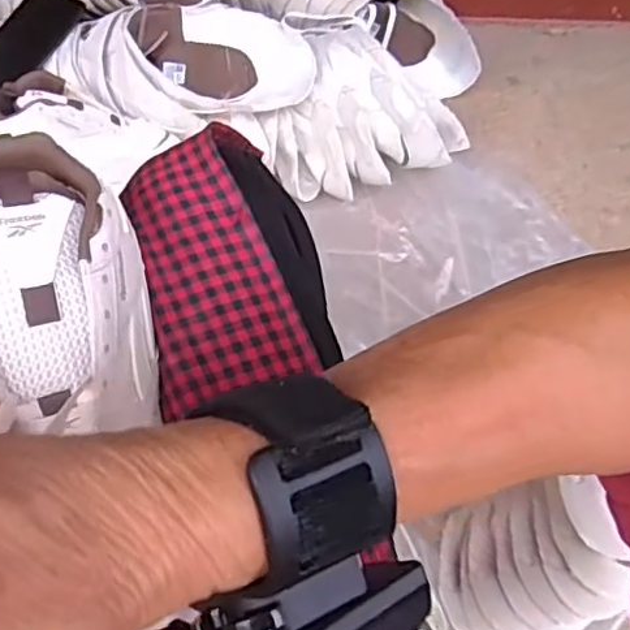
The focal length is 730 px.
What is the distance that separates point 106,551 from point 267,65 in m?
0.77

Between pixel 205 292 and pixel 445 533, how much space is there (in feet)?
1.69

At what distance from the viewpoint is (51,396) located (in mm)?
327

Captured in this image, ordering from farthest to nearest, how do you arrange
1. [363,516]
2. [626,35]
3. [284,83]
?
[626,35] > [284,83] > [363,516]

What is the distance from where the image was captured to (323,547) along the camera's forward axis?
164mm

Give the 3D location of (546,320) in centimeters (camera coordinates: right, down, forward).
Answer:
(6.0, 0.1, 20.5)

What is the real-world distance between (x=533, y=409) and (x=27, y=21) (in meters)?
0.79

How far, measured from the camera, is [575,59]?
1108 mm

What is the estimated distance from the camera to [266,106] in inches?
31.67

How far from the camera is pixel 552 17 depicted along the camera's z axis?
1.13 m

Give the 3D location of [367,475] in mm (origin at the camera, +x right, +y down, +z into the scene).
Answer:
(11, 36, 173)

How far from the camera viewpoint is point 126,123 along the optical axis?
74.1 centimetres

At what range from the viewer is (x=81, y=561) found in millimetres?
132

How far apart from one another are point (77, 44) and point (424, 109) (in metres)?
0.42

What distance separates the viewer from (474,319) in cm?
20.8

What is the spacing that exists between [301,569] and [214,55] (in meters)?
0.76

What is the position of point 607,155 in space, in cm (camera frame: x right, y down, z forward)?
(39.8, -22.4, 106.8)

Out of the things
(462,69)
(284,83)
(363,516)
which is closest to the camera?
(363,516)

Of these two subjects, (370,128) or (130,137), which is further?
(370,128)

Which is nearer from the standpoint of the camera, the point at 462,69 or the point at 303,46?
the point at 303,46

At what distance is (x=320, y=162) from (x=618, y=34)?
559mm

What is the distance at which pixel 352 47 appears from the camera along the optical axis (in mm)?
852
